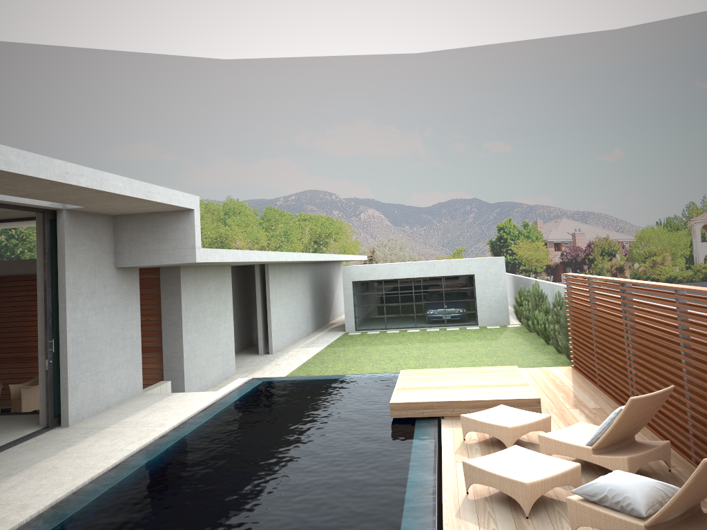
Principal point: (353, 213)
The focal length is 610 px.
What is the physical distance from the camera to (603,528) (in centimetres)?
437

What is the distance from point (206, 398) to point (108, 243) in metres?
3.17

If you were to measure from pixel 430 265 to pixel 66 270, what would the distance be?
58.9 feet

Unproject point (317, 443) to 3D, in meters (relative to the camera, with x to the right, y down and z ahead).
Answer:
(-0.45, 2.82, 7.49)

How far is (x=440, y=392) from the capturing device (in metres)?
8.79

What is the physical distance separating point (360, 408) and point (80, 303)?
15.3 feet

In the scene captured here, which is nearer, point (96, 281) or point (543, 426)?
point (543, 426)

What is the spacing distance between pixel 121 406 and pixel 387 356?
9.36 metres

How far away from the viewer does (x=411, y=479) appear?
238 inches

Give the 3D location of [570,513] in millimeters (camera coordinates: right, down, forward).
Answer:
(1641, 2268, 4612)

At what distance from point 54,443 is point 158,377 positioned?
211 inches

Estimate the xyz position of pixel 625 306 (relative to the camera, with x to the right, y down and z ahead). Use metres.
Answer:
(3.52, 1.19, 7.88)

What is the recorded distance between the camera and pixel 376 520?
16.9 feet

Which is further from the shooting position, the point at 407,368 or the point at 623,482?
the point at 407,368

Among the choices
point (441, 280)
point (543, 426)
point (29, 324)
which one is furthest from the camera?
point (441, 280)

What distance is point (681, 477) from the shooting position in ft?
18.6

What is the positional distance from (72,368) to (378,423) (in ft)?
15.6

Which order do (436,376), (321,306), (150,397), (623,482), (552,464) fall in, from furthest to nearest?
(321,306)
(150,397)
(436,376)
(552,464)
(623,482)

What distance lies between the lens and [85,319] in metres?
9.71

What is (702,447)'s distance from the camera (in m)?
5.70

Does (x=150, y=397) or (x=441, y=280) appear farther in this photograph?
(x=441, y=280)

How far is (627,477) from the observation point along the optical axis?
4546mm

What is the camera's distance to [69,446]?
26.2ft
